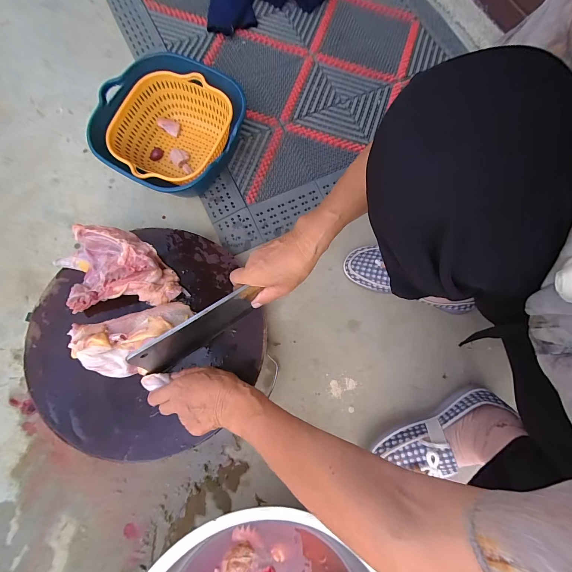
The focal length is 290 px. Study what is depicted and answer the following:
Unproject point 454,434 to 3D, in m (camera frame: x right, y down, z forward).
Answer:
(0.246, 0.217, 0.423)

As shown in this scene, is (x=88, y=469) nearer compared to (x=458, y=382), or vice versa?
(x=88, y=469)

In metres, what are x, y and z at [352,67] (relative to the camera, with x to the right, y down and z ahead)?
(0.156, -0.508, 0.678)

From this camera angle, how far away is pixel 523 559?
0.15m

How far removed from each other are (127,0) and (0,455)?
99.7 centimetres

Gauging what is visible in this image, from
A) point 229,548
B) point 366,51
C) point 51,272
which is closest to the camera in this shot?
point 229,548

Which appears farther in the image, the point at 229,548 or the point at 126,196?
the point at 126,196

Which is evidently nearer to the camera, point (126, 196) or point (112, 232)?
point (112, 232)

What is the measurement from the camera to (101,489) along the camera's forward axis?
0.44 meters

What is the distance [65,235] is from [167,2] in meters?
0.62

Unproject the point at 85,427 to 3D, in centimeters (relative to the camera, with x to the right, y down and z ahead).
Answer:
(-29.4, 20.7, 42.6)

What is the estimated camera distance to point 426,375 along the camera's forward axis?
52.2cm

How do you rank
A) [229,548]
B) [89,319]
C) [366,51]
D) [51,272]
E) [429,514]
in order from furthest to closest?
[366,51], [51,272], [89,319], [229,548], [429,514]

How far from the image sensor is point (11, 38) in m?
0.67

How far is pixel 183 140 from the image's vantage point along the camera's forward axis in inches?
23.50

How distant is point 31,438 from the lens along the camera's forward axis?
1.500 feet

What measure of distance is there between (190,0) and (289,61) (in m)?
0.29

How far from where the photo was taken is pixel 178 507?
0.44 metres

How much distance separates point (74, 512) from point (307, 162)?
2.353 ft

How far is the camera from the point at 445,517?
7.66 inches

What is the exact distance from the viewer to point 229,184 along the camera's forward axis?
22.80 inches

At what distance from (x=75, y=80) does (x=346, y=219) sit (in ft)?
2.42

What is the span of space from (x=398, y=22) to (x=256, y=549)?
112.8 centimetres
